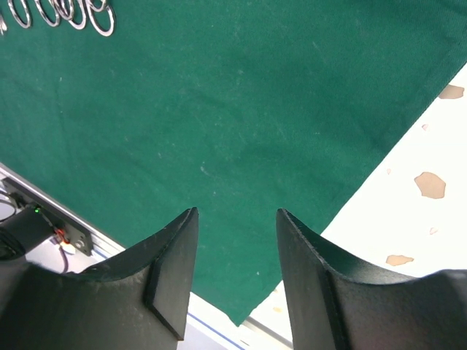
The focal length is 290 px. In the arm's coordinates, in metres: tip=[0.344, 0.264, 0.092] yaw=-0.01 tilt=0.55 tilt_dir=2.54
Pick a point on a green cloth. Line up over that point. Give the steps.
Green cloth: at (238, 109)
Spot straight below the gripper: (286, 152)
Error right in the image ≈ -0.037 m
Error up in the image ≈ 0.026 m
Image right, in the arm's axes = (cos(yaw), sin(yaw)) = (cos(-0.01), sin(-0.01)) = (1.000, -0.010)
Image up, in the arm's axes = (-sin(yaw), cos(yaw)) = (0.010, 1.000)
Move = error right · image right + error up · image up = -0.037 · (1.000, -0.010) + 0.026 · (0.010, 1.000) = (-0.037, 0.026) m
Goal = tip + move = (0.344, 0.264) + (-0.037, 0.026) = (0.307, 0.290) m
Length of the move = √((-0.037)² + 0.026²) = 0.045 m
Already lined up (within 0.02 m)? 0.045 ≥ 0.02, so no
